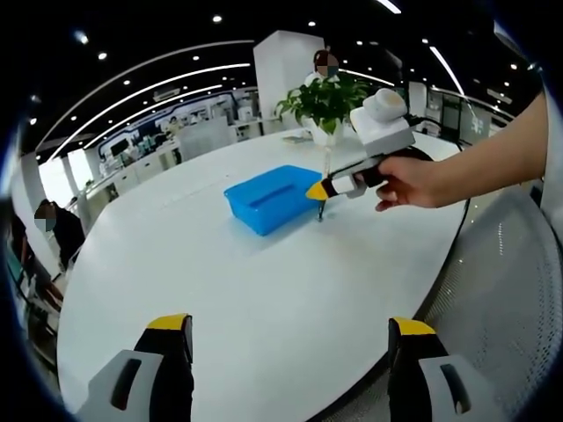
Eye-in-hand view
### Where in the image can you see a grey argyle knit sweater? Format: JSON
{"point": null}

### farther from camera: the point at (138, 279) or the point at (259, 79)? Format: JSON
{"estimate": "point at (259, 79)"}

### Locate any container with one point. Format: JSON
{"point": [268, 198]}

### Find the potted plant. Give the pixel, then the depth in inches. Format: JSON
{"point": [325, 100], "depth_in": 21.1}

